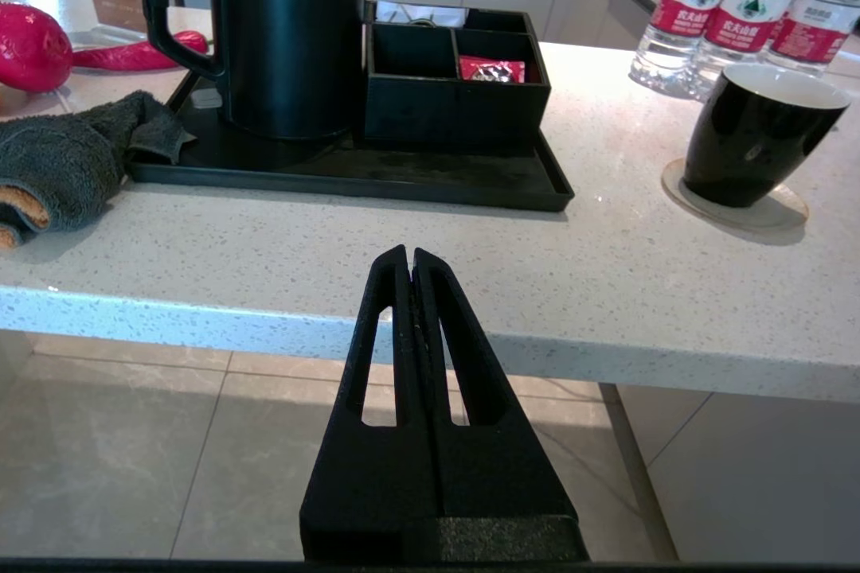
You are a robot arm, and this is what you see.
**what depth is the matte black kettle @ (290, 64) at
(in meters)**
It's about 0.426 m away.

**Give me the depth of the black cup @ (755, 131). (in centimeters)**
About 39.9 cm from the camera.

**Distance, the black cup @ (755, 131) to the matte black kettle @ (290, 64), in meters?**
0.371 m or so.

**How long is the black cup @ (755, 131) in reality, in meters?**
Approximately 0.122 m.

